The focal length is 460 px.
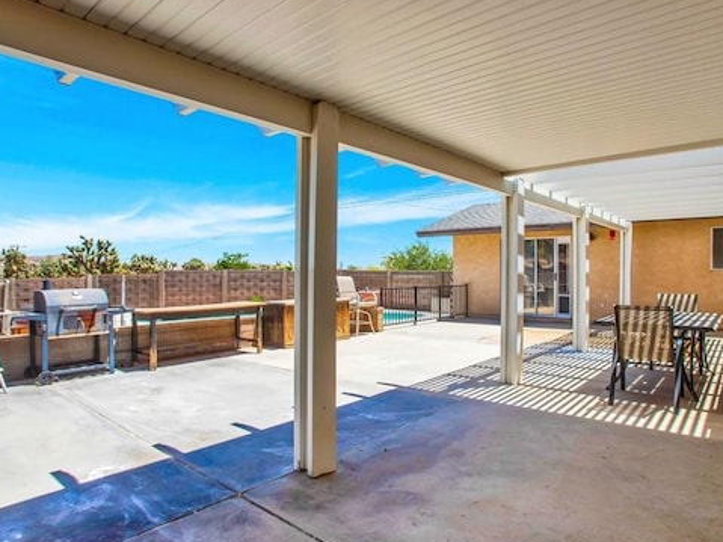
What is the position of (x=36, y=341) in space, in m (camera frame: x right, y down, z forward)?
(-4.10, 0.91, 6.25)

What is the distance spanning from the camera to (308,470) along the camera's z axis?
3.26 metres

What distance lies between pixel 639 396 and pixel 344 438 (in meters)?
3.49

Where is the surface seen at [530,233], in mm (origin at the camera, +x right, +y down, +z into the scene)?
(4709, -1043, 12570)

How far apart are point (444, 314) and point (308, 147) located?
11110mm

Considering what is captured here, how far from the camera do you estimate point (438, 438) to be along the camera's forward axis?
153 inches

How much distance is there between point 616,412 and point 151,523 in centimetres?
413

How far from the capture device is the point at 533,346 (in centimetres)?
852

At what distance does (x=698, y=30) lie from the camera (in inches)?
87.9

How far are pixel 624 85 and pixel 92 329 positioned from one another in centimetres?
667

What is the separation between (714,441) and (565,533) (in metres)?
2.20

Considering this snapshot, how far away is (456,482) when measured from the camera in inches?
120

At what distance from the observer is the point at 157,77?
8.50 ft

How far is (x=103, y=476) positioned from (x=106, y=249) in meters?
11.4

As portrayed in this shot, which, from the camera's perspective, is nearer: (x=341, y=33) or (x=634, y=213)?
(x=341, y=33)

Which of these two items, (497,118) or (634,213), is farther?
(634,213)

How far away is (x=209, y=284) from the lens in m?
12.9

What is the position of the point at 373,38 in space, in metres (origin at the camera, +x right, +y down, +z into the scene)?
(0.07, -1.20, 2.44)

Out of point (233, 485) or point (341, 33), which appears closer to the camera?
point (341, 33)

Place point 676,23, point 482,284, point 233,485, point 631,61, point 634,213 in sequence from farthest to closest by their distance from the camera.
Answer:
point 482,284 > point 634,213 > point 233,485 > point 631,61 > point 676,23

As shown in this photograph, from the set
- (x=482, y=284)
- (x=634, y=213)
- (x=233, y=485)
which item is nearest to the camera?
(x=233, y=485)

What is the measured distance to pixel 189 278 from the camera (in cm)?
1253

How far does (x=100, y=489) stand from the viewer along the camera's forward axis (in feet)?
10.2
